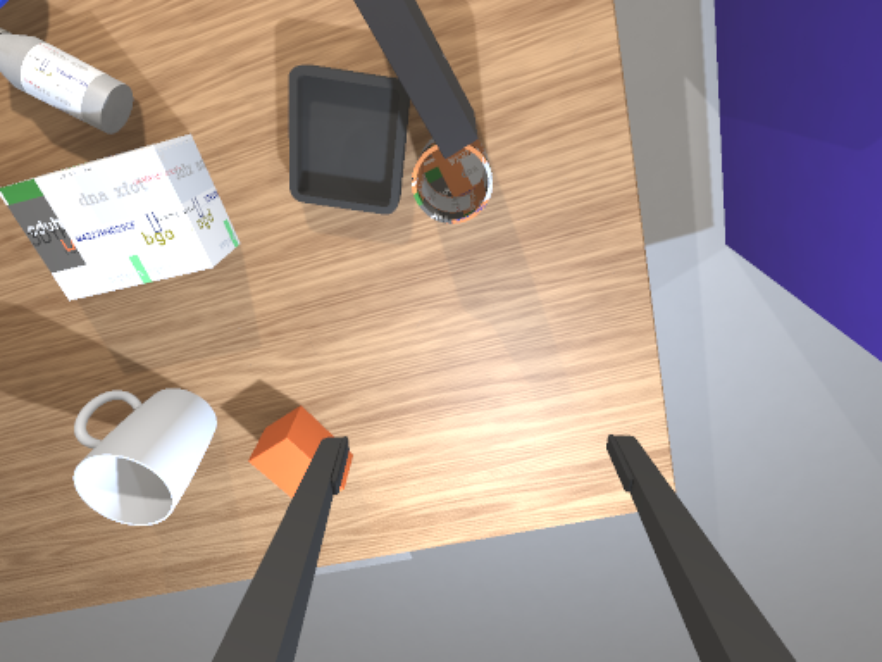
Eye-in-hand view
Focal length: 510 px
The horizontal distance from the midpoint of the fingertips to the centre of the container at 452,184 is 0.8 inches.
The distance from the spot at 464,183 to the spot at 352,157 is 4.0 inches.
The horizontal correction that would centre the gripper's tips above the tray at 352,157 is 4.3 inches.
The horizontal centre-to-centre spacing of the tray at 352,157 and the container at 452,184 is 3.6 inches.
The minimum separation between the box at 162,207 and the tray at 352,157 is 2.9 inches.
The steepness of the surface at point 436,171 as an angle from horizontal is 1°.
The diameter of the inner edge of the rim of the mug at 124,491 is 3.6 inches.
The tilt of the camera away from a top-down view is 29°.
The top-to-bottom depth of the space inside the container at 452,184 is 2.6 inches.
